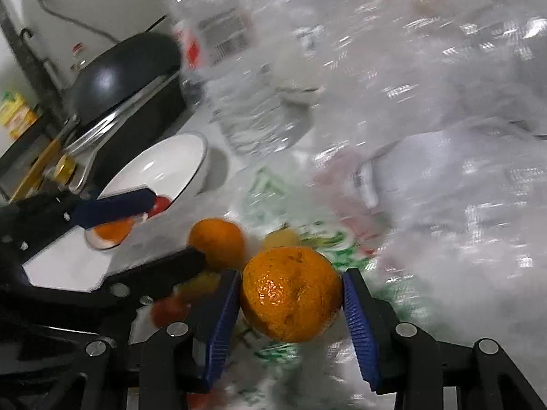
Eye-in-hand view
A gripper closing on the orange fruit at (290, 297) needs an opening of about 4.0 cm.
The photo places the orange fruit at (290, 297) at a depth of 10.2 cm.
